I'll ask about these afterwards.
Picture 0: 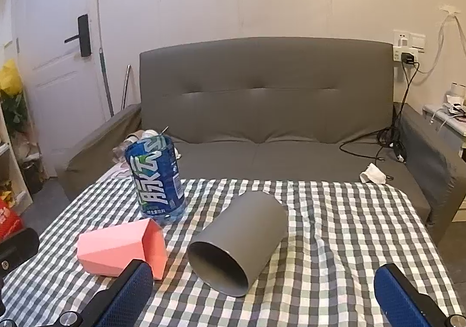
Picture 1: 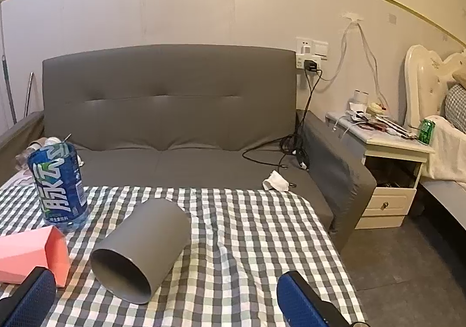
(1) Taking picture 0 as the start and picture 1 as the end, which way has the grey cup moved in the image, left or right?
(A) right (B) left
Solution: (B)
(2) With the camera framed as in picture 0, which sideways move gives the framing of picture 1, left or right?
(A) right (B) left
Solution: (A)
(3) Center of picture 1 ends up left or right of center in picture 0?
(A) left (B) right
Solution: (B)
